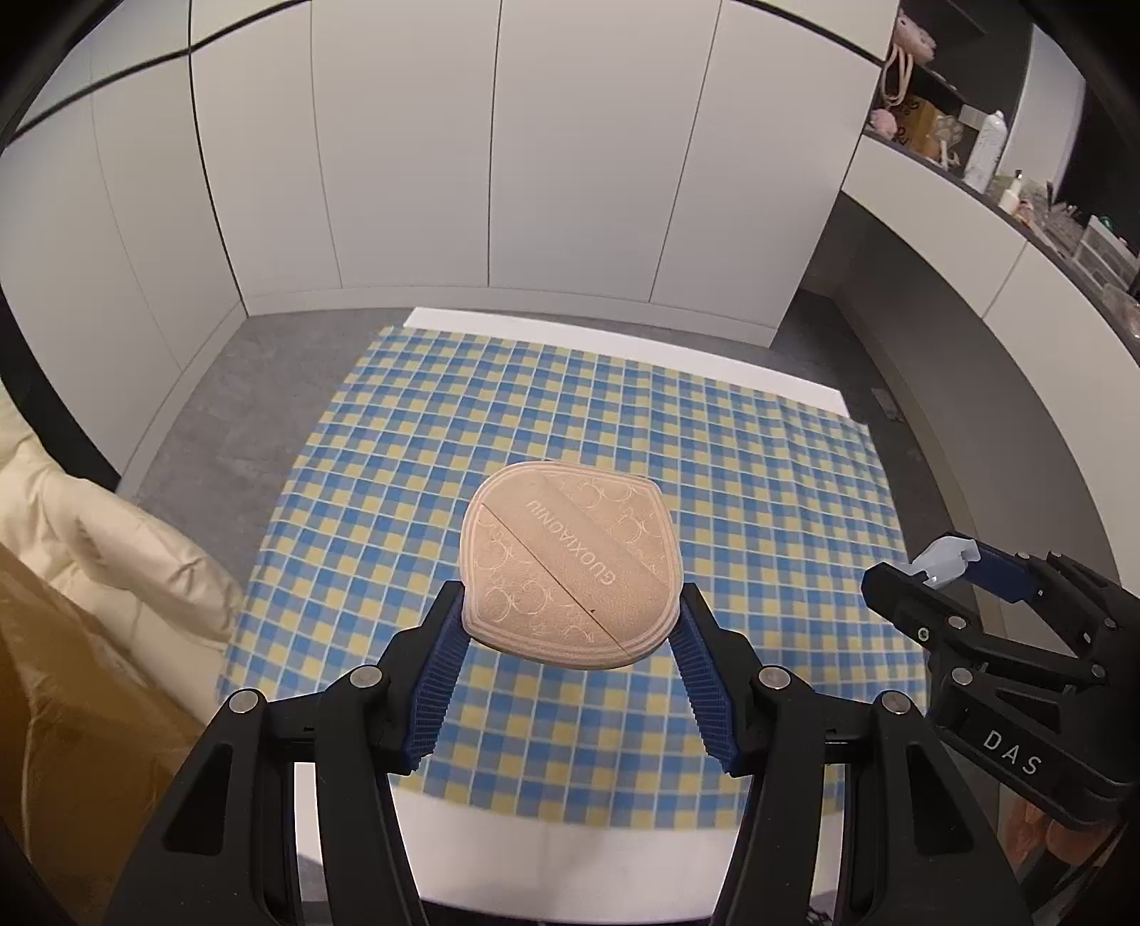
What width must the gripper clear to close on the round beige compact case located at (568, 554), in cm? approx. 6.2 centimetres
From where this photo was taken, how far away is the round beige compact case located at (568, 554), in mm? approx. 117 millimetres
